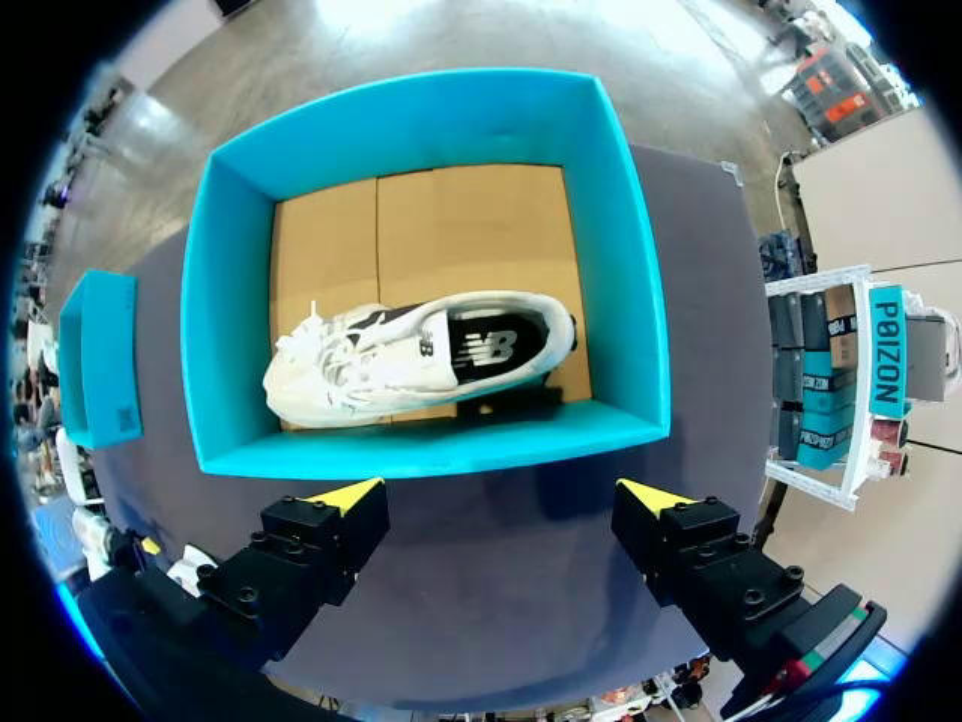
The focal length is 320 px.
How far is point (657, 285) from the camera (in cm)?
18.7
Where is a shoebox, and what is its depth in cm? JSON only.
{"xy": [379, 134], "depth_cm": 22.3}
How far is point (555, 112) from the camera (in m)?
0.22
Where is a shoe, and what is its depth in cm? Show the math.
Pixel: (358, 367)
Endpoints: (414, 306), (423, 406)
Size in pixels = √((423 - 414)² + (406 - 306)²) = 100 px
True size ≈ 7.0 cm
Depth = focal length × true size / size in pixels = 320 × 7.0 / 100 = 22.4 cm
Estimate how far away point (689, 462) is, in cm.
34.5
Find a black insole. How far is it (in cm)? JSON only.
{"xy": [492, 345], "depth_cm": 26.7}
